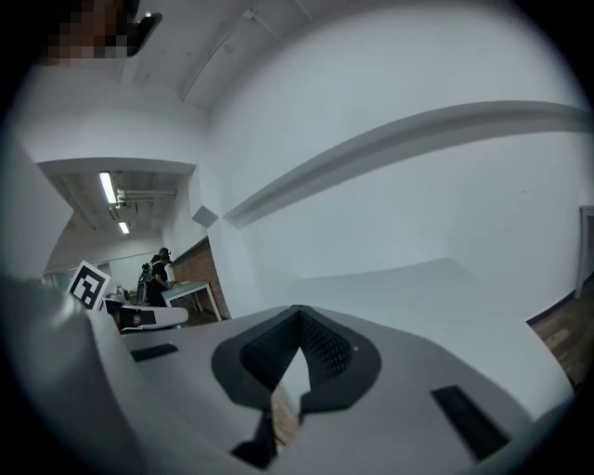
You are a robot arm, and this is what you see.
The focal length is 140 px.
1. Determine whether pixel (277, 279) is positioned farther from the camera than pixel (410, 161). Answer yes or no.
Yes.
2. Of pixel (266, 219) and pixel (392, 137), which is a longer way from the camera?
Pixel (266, 219).
3. Which object has the greater depth, pixel (204, 152) or pixel (355, 295)?
Pixel (204, 152).
4. Is pixel (205, 143) in excess of 1m from the lens? Answer yes or no.
Yes.
5. Q: distance between pixel (355, 295) and pixel (392, 137)?
Around 0.90m.
